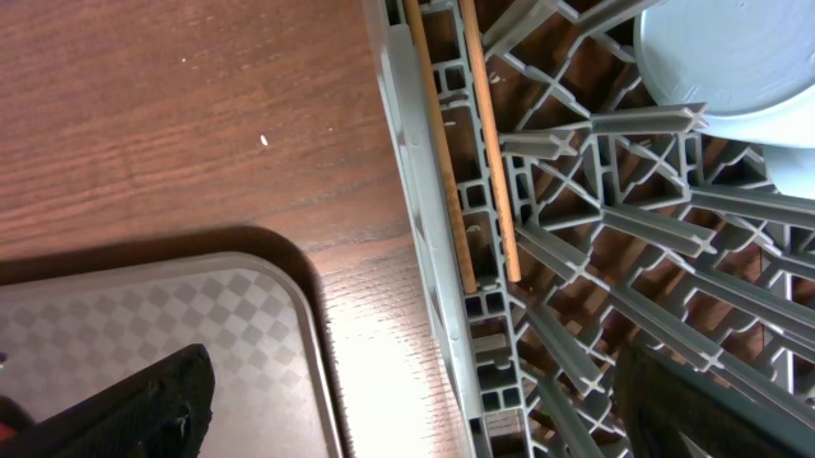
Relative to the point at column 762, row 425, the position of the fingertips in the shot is higher.
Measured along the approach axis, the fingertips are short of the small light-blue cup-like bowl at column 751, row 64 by 9.3 cm.
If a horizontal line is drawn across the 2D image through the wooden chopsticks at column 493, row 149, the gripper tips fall below it.
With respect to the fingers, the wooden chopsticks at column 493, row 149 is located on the right.
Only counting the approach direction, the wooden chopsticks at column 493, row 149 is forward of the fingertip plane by 15.1 cm.
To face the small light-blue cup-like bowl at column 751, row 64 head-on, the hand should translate 12.9 cm to the right and 6.3 cm up.
